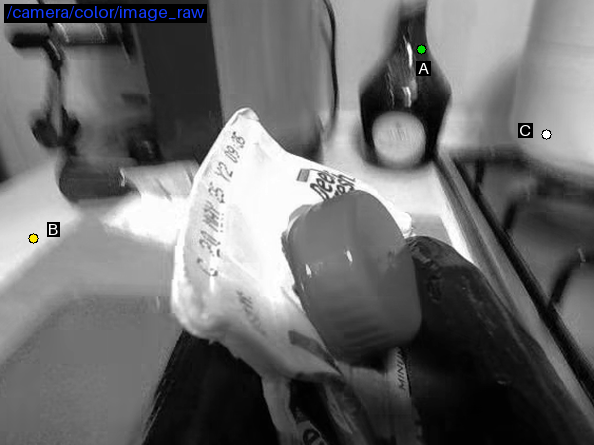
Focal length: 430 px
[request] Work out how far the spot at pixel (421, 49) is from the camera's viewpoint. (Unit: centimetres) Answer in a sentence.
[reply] I'd estimate 42.4cm.
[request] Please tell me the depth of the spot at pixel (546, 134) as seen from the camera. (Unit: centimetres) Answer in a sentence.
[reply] It's about 34.2cm away.
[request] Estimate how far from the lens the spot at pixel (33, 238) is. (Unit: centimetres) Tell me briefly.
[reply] Roughly 35.5cm from the viewpoint.
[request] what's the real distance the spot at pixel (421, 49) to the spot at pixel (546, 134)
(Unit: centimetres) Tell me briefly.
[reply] roughly 15.5cm
